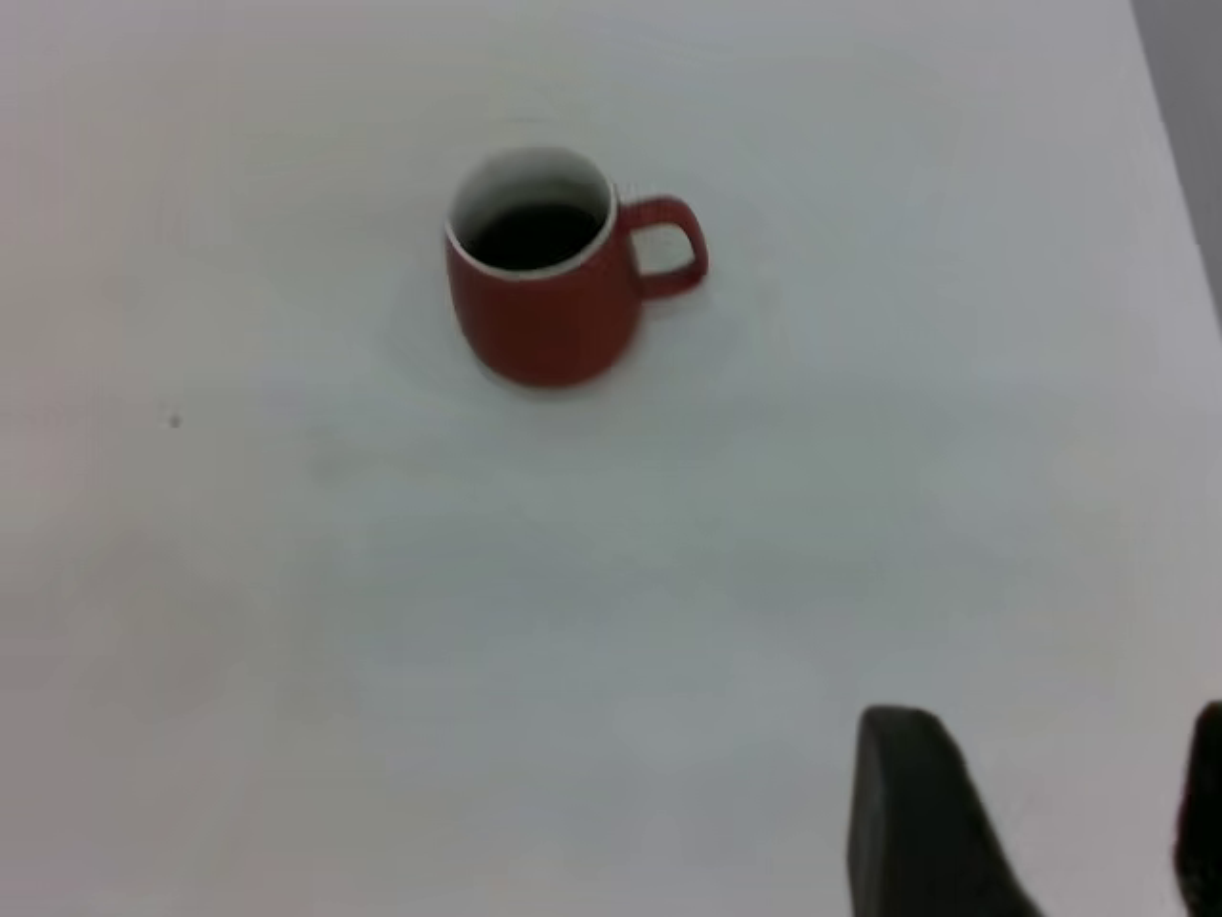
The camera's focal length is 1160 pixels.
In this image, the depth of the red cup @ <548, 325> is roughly 53.8 cm.
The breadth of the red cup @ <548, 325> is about 10.8 cm.
